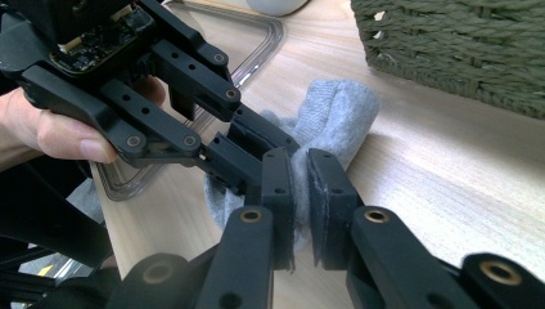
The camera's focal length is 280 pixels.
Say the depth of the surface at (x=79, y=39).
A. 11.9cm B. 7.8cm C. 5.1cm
A
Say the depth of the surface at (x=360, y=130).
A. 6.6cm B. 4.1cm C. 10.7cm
C
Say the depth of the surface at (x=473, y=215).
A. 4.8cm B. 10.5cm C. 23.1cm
B
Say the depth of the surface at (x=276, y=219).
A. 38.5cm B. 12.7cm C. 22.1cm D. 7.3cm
D
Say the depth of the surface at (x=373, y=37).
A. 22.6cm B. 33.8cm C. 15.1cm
C
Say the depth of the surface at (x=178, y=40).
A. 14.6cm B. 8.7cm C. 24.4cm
A
